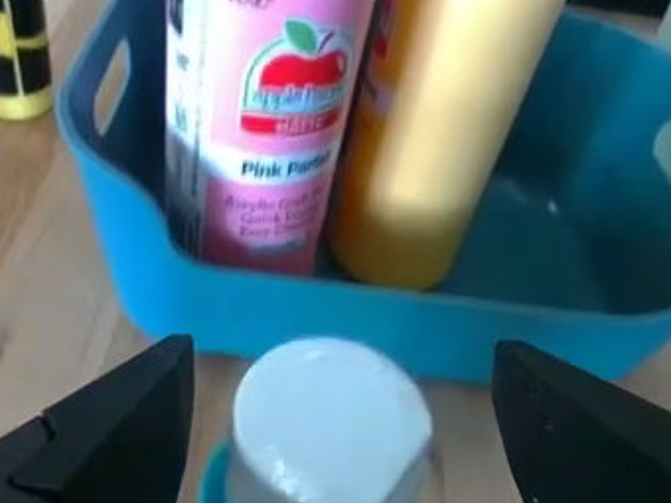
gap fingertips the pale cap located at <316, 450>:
3.2 centimetres
